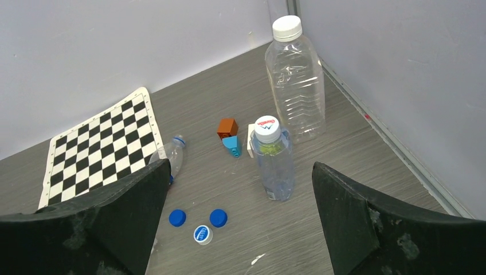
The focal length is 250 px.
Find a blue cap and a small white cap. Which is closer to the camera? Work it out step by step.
Blue cap: pixel (218, 217), depth ≈ 43.5 cm
Small white cap: pixel (287, 25), depth ≈ 33.9 cm
Compare the depths: 33.9 < 43.5
Answer: small white cap
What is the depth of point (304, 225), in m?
0.40
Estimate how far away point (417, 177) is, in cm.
39.1
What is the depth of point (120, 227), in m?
0.09
